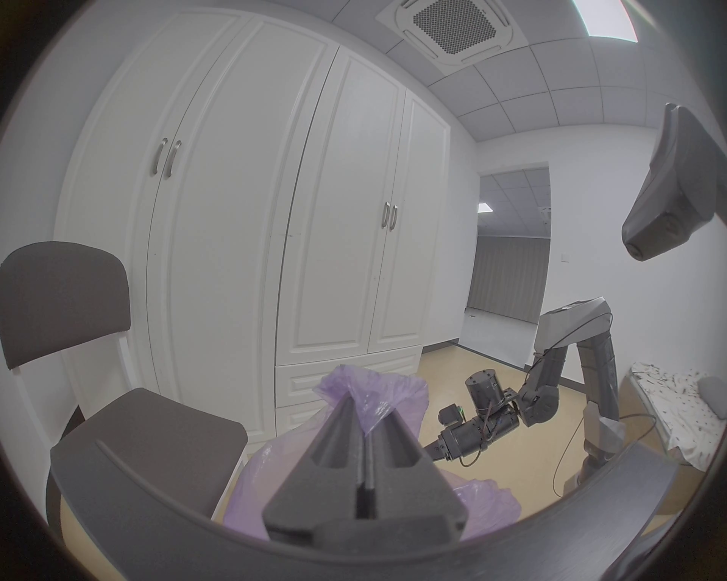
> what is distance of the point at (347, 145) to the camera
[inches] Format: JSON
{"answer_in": 24.4}
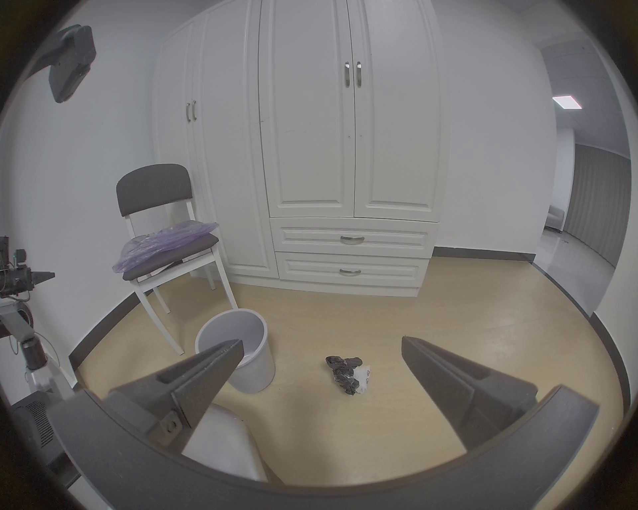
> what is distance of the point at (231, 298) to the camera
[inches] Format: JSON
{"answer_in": 29.4}
